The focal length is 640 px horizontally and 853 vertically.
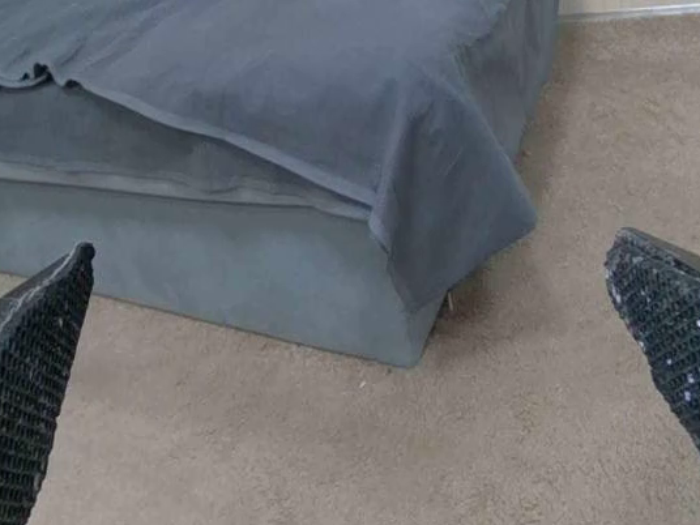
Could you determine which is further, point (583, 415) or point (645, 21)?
point (645, 21)

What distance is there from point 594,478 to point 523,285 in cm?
22.0

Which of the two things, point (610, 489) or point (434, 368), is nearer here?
point (610, 489)

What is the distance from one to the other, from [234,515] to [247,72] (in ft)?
1.09

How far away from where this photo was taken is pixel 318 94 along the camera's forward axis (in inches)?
22.78

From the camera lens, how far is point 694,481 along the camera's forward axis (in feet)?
1.90

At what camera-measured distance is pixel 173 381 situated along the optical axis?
793mm

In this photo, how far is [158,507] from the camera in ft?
2.20

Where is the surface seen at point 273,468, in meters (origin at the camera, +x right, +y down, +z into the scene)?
(-0.082, 0.161, 0.681)

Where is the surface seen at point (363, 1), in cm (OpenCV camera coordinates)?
(1.3, -20.4, 66.5)

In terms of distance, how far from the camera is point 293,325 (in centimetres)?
78.5

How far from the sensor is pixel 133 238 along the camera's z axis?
844 mm

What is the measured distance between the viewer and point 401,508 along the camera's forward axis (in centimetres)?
61.6

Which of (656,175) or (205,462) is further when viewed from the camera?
(656,175)

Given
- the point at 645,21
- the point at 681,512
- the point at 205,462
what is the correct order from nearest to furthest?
1. the point at 681,512
2. the point at 205,462
3. the point at 645,21

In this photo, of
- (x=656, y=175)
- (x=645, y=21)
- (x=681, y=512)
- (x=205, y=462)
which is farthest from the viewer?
(x=645, y=21)

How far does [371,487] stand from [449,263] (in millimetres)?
180

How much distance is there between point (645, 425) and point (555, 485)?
100 millimetres

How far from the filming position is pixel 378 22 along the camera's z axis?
61.8 centimetres

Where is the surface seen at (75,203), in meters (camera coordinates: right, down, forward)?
(-0.383, -0.061, 0.863)

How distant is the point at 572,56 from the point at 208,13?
660 millimetres

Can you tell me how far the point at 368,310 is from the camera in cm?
71.3

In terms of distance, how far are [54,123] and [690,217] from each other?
765mm
